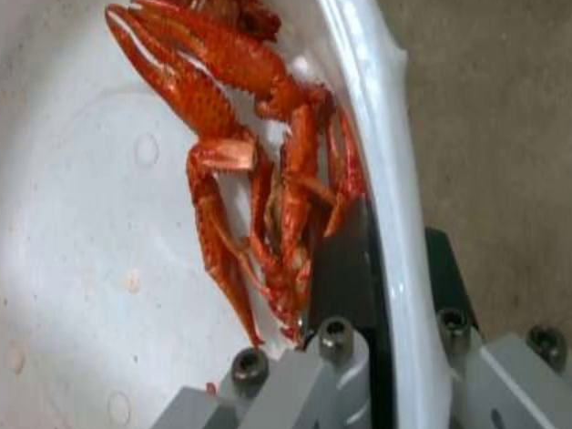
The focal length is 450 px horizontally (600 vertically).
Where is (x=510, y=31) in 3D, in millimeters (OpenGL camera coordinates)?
(336, 205, -620)

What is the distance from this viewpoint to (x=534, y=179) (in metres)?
0.628

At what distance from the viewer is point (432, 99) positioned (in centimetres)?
68.2

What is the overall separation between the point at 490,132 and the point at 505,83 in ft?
0.194

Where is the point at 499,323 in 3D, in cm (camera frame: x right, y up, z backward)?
(34.2, -13.2, -68.1)

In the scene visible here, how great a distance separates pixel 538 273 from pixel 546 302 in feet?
0.118

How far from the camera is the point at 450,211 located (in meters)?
0.689

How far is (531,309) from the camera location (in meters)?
0.651

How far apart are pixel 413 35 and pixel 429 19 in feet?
0.103

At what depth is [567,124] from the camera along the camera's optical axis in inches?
23.58

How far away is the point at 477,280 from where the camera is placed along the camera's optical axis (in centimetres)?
68.3

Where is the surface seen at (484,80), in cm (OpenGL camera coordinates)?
(30.4, 15.4, -64.4)

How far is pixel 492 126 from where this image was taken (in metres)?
0.646

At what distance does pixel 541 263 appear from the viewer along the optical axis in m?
0.636

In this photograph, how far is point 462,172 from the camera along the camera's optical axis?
674mm
